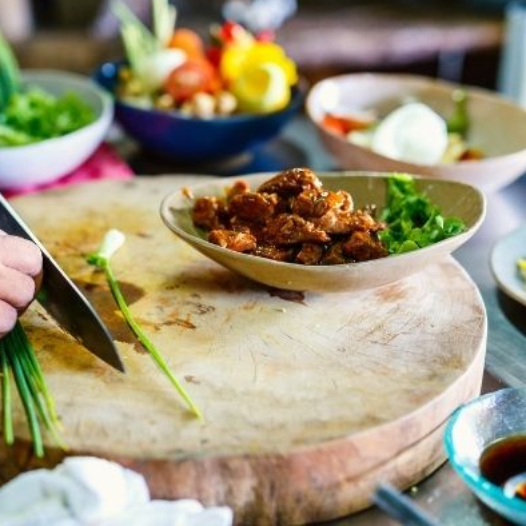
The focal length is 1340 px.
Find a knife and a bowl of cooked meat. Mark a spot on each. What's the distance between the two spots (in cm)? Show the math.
Knife: pixel (55, 278), depth ~ 90.8 cm
Bowl of cooked meat: pixel (326, 224), depth ~ 94.3 cm
Gap in the image plane ~ 19.2 cm
Depth gap = 94.3 - 90.8 = 3.5 cm
Distance = sqrt(gap in the image plane**2 + depth gap**2) = sqrt(19.2**2 + 3.5**2) = 19.5 cm
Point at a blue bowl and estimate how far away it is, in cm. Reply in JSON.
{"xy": [195, 130], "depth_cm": 124.8}
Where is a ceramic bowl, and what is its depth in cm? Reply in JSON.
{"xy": [331, 274], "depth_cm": 91.2}
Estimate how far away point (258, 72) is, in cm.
127.4
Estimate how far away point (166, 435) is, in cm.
82.4
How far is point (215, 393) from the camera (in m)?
0.86
